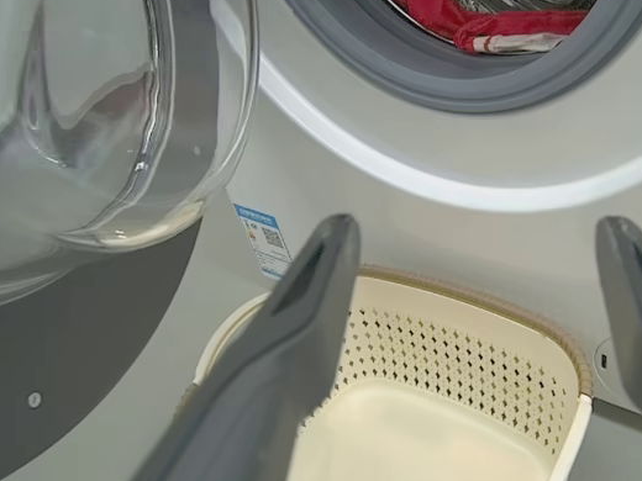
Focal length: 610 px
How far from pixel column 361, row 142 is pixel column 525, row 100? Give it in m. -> 0.164
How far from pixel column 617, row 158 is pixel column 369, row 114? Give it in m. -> 0.201
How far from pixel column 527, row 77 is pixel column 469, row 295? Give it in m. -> 0.196
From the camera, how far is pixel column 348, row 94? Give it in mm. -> 487
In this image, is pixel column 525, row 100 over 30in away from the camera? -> No.
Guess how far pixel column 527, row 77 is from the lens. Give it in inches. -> 14.5
